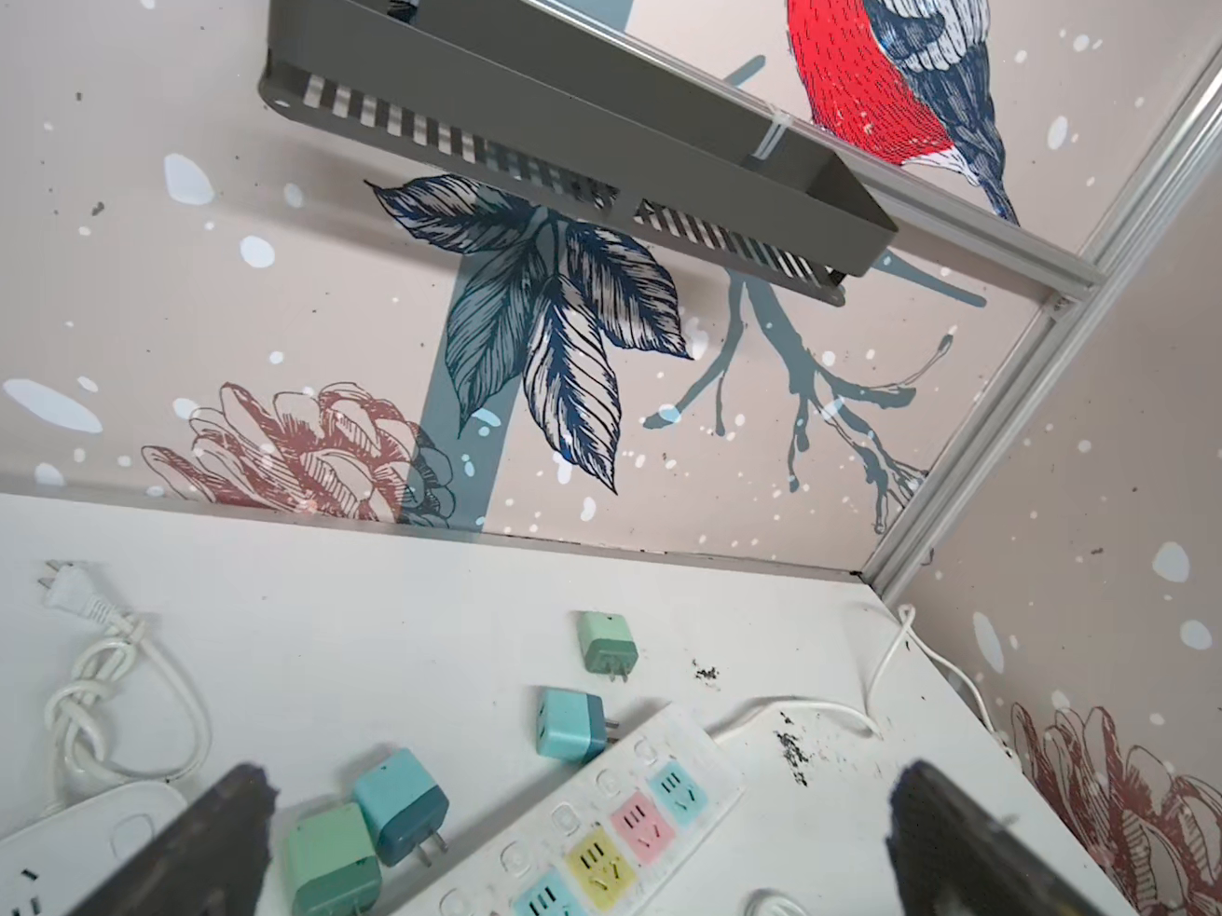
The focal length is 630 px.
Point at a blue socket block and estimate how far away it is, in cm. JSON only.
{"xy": [404, 802], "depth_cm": 36.5}
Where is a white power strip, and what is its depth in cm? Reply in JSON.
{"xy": [24, 880], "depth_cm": 27.9}
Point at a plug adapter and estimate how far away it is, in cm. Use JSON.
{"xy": [329, 856], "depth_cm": 32.9}
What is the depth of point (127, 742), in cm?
36.5
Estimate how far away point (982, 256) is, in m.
0.66
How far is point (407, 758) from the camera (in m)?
0.39
